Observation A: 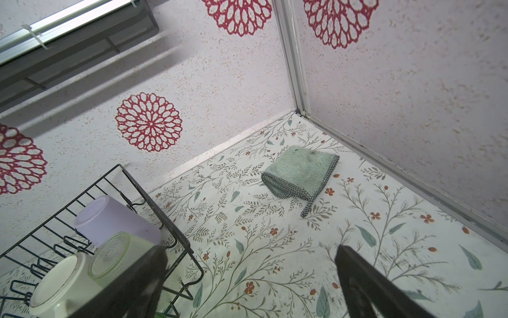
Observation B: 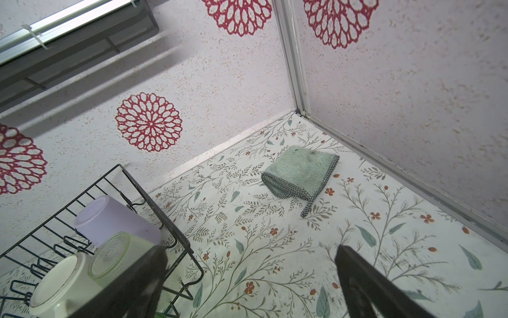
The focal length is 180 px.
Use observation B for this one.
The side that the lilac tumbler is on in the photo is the left.
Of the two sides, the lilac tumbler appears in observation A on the left.
